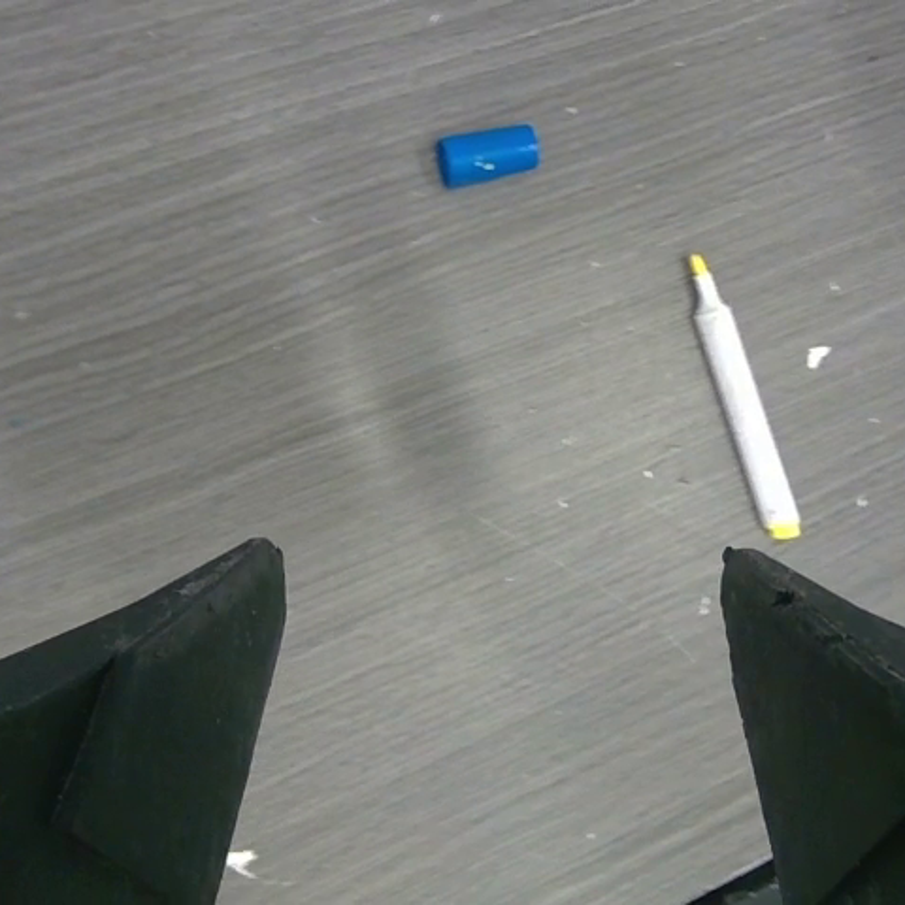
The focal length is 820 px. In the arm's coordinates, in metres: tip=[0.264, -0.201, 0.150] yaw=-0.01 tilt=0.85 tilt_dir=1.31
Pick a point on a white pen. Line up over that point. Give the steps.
White pen: pixel (711, 315)
Where the gripper would land: (400, 487)
Error right in the image ≈ 0.111 m
Error up in the image ≈ 0.061 m
Image right, in the arm's axes = (cos(yaw), sin(yaw)) = (cos(-0.01), sin(-0.01)) = (1.000, -0.010)
Image up, in the arm's axes = (-sin(yaw), cos(yaw)) = (0.010, 1.000)
Move = error right × image right + error up × image up = 0.111 × (1.000, -0.010) + 0.061 × (0.010, 1.000) = (0.112, 0.060) m
Goal = tip + move = (0.264, -0.201) + (0.112, 0.060) = (0.376, -0.141) m
Length of the move = √(0.112² + 0.060²) = 0.127 m
Lined up before the move (within 0.02 m)? 0.127 ≥ 0.02, so no
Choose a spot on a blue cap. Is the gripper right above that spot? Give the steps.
Blue cap: pixel (489, 155)
Where the gripper would land: (400, 487)
Error right in the image ≈ 0.026 m
Error up in the image ≈ 0.108 m
Image right, in the arm's axes = (cos(yaw), sin(yaw)) = (cos(-0.01), sin(-0.01)) = (1.000, -0.010)
Image up, in the arm's axes = (-sin(yaw), cos(yaw)) = (0.010, 1.000)
Move = error right × image right + error up × image up = 0.026 × (1.000, -0.010) + 0.108 × (0.010, 1.000) = (0.027, 0.108) m
Goal = tip + move = (0.264, -0.201) + (0.027, 0.108) = (0.291, -0.093) m
Length of the move = √(0.027² + 0.108²) = 0.111 m
Lined up (within 0.02 m)? 0.111 ≥ 0.02, so no
